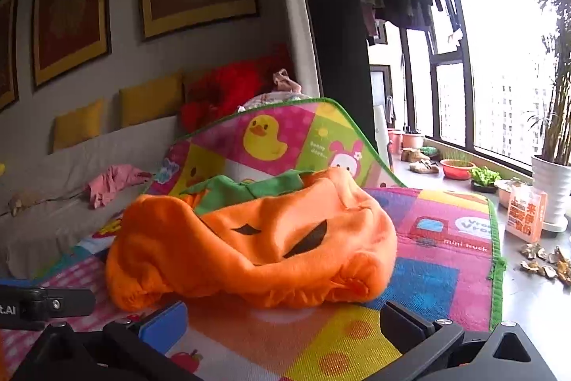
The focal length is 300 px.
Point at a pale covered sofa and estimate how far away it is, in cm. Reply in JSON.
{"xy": [41, 202], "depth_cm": 128.8}
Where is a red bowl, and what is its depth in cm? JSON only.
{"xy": [455, 169], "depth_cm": 214.0}
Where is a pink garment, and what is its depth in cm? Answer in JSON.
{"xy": [110, 184], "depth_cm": 105.4}
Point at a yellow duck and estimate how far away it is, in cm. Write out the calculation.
Location: (263, 135)
Edges: (244, 147), (278, 133)
Size in the image = sqrt((278 - 244)^2 + (147 - 133)^2) = 37 px
True size: about 9.7 cm
Distance from the camera = focal length * true size / size in the image = 300 * 9.7 / 37 = 78.6 cm
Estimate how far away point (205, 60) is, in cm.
135.7
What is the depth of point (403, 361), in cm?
6.7
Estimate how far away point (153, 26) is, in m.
1.238
